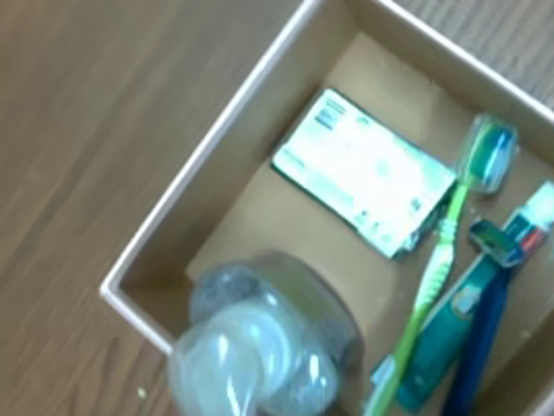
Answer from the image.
sensor-to-surface at (x=195, y=253) distance ... 0.410 m.
distance from the surface at (x=21, y=226) to the surface at (x=5, y=106) ... 0.081 m.
Euclidean the surface at (x=91, y=239)–the surface at (x=185, y=30) ... 0.145 m.
depth to the surface at (x=185, y=30) ... 0.419 m.
